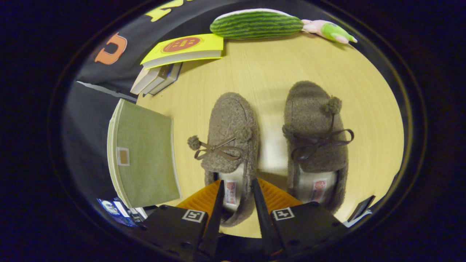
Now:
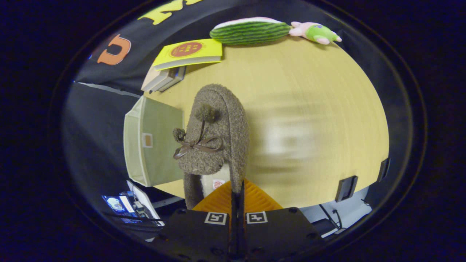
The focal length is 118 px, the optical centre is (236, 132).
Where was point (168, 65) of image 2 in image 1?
[158, 62]
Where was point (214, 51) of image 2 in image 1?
[214, 45]
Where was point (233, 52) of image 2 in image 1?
[237, 48]
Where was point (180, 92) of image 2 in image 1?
[172, 95]
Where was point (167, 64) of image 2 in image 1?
[158, 60]
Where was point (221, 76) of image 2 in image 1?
[221, 76]
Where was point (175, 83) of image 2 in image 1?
[168, 85]
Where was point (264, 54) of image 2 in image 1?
[275, 49]
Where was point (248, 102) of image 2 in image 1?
[257, 109]
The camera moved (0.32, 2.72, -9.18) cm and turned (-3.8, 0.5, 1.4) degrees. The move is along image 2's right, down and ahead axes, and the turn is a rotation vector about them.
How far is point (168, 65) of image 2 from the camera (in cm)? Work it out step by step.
In image 1: (158, 62)
Lens distortion: too large to triangulate
Depth: about 31.0 cm
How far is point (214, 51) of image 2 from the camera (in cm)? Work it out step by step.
In image 1: (214, 45)
Lens distortion: too large to triangulate
Depth: about 32.3 cm
